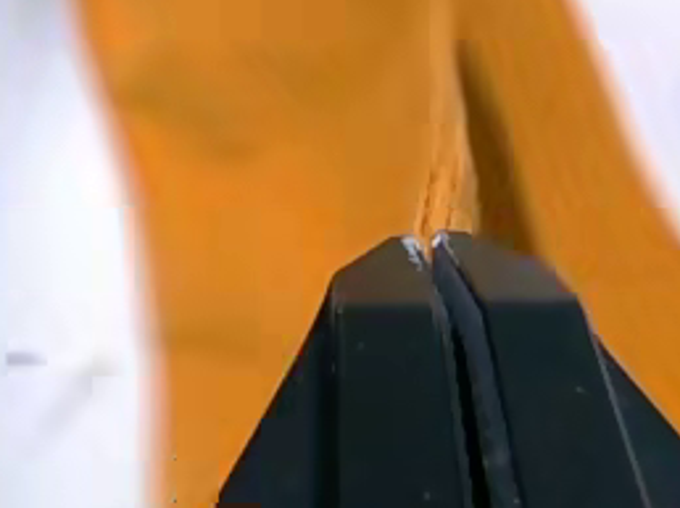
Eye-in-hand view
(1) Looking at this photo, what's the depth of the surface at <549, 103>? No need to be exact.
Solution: 0.18 m
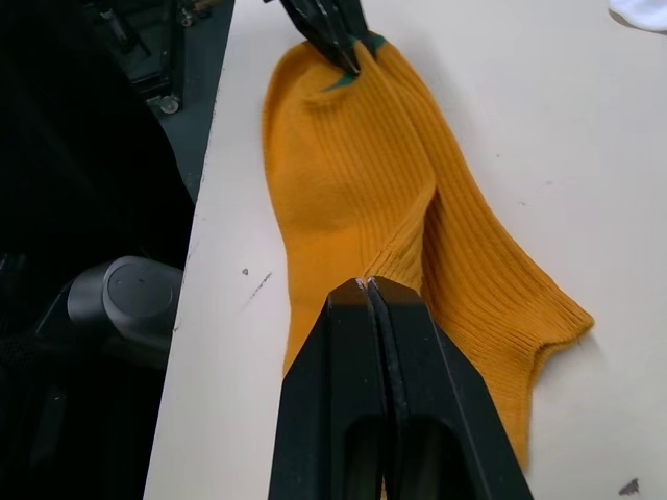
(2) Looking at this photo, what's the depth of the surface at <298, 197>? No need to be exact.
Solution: 0.20 m
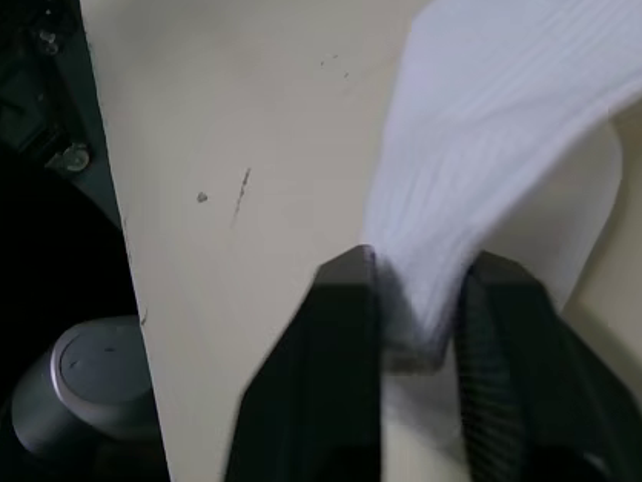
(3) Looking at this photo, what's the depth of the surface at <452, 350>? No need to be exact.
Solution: 0.09 m
